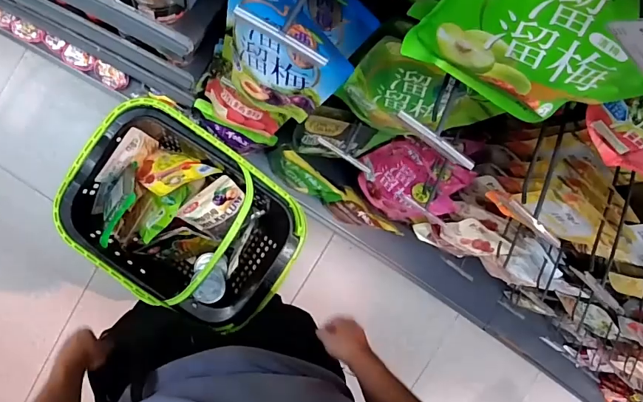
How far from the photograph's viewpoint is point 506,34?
318 millimetres

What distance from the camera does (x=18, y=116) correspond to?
1.178 metres

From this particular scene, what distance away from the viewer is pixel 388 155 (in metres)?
0.899

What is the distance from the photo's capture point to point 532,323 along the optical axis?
1387 millimetres

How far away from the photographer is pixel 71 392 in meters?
0.454

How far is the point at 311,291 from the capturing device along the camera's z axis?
1483 millimetres

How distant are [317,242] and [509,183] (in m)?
0.763

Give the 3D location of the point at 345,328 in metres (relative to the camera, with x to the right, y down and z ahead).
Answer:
(0.045, 0.206, 0.724)

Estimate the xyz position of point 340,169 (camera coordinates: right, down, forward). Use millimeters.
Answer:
(53, -87, 1285)

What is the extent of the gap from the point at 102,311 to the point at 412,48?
1.233 meters

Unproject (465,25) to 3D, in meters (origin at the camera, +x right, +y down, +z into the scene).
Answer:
(0.124, -0.140, 0.342)

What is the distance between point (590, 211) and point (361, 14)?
45.1 centimetres

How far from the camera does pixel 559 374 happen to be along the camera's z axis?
1.514 m

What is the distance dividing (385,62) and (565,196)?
332 mm

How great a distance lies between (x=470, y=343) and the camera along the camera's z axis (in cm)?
155.7

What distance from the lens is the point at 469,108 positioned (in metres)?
0.570
